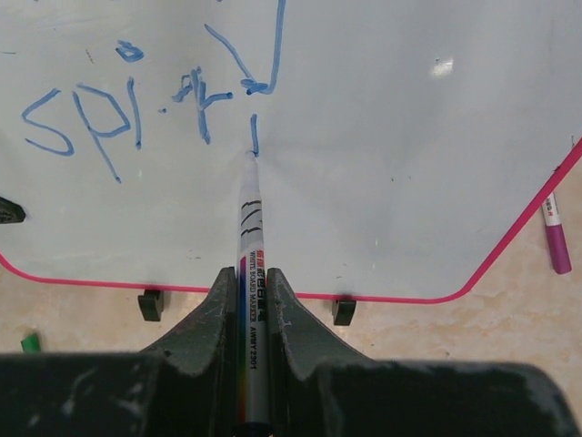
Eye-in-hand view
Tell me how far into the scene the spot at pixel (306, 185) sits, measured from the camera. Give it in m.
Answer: 0.215
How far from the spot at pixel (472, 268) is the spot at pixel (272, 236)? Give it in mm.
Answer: 139
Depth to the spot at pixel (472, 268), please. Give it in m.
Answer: 0.273
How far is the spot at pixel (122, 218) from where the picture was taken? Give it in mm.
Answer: 238
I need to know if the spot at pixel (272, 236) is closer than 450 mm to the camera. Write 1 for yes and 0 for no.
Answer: 1
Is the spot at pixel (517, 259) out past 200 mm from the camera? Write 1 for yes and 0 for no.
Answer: 1
